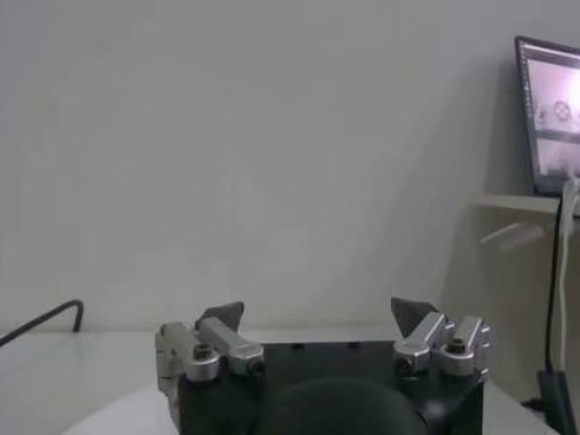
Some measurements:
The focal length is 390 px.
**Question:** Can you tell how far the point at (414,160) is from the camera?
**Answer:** Close to 61.4 centimetres.

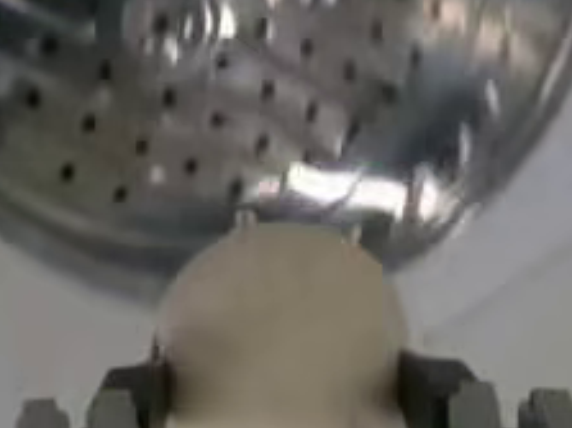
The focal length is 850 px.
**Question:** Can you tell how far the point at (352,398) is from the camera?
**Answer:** Close to 23.6 centimetres.

